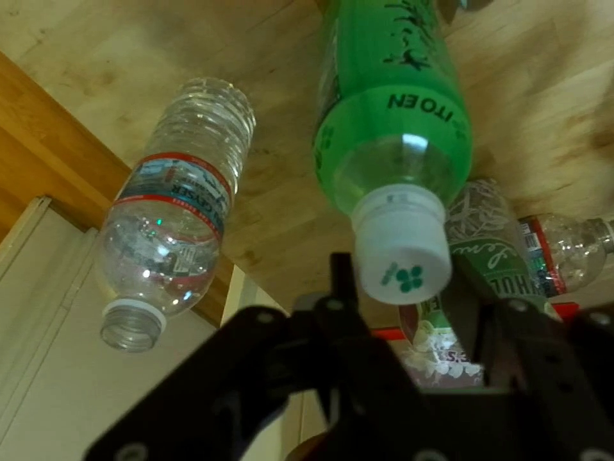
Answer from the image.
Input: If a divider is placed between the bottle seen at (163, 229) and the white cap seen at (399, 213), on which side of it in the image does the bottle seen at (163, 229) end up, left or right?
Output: Left.
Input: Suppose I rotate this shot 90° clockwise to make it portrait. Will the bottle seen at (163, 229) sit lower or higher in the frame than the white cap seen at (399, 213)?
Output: Higher.
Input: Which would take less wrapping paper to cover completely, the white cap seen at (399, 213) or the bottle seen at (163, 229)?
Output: The white cap.
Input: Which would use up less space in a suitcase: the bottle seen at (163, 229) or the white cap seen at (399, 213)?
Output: The white cap.
